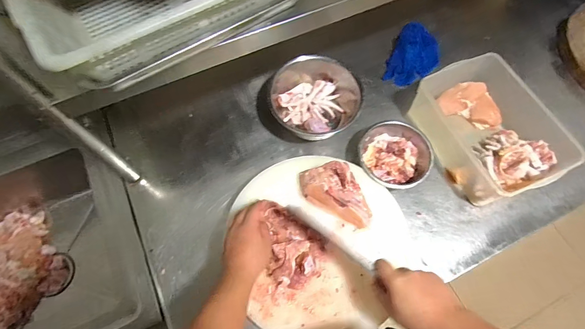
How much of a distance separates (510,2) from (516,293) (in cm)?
131.8

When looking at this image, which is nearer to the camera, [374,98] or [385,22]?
[374,98]

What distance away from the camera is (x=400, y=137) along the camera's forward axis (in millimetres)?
750

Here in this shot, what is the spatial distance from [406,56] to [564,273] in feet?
4.398

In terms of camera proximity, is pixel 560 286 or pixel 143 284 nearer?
pixel 143 284

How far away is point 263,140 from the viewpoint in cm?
78.2

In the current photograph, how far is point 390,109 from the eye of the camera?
80.2cm

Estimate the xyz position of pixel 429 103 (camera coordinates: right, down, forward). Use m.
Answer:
(0.307, -0.137, 0.707)

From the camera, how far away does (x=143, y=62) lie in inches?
17.55

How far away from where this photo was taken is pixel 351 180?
63.3 cm

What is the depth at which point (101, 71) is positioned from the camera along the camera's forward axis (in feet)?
1.354

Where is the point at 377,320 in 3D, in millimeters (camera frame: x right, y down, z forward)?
(153, 281, 570)

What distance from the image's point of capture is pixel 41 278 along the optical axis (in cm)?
84.4

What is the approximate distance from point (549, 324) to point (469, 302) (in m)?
0.323

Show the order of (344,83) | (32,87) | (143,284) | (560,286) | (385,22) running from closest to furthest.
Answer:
(32,87)
(143,284)
(344,83)
(385,22)
(560,286)

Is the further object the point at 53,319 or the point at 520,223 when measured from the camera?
the point at 53,319

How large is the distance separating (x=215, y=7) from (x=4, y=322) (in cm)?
98.3

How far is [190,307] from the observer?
0.634 meters

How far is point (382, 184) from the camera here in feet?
2.237

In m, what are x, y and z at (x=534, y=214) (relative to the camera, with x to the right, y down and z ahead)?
(0.537, 0.111, 0.702)

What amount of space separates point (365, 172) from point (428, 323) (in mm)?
325

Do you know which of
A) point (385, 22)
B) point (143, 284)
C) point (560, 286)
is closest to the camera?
point (143, 284)

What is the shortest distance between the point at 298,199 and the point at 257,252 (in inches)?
7.07
